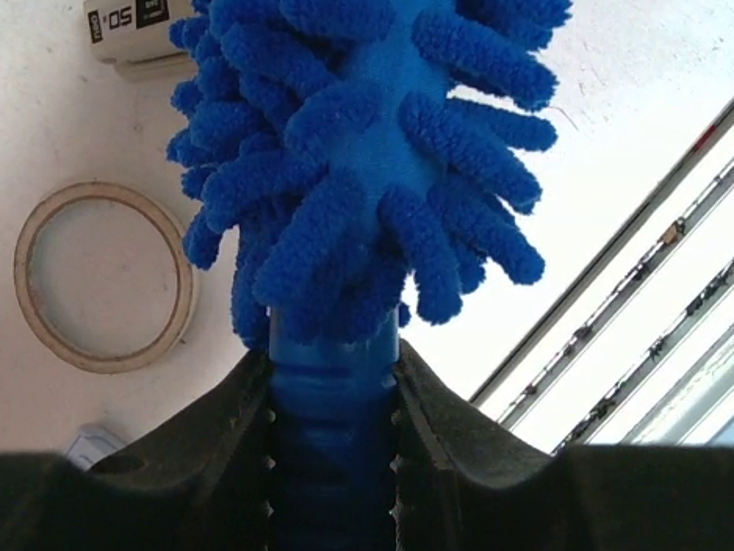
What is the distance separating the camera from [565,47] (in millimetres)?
269

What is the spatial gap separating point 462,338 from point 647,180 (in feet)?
0.350

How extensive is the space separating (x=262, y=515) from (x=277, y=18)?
8.4cm

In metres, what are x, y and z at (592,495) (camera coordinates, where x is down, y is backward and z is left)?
(0.014, -0.039, -0.014)

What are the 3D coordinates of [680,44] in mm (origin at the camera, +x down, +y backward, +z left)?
(-99, -266, -133)

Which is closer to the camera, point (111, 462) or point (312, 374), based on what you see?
point (111, 462)

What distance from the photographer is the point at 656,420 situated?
285 millimetres

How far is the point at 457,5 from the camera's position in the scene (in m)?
0.110

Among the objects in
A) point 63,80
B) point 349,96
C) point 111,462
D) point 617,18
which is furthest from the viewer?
point 63,80

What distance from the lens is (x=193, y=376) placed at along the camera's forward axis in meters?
0.300

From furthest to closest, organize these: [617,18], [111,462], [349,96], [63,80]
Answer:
[63,80], [617,18], [349,96], [111,462]

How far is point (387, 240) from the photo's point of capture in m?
0.106

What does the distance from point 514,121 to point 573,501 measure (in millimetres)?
91

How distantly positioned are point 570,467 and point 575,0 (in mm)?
272

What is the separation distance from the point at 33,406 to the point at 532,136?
294mm

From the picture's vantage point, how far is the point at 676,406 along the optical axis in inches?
11.15

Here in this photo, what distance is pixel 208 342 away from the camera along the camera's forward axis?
0.298 meters

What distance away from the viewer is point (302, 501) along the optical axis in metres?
0.110

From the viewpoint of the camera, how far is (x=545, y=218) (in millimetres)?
278

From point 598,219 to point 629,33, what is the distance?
3.17 inches

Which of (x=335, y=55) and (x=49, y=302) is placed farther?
(x=49, y=302)

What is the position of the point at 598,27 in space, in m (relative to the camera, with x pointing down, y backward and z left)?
(-0.107, -0.267, -0.100)
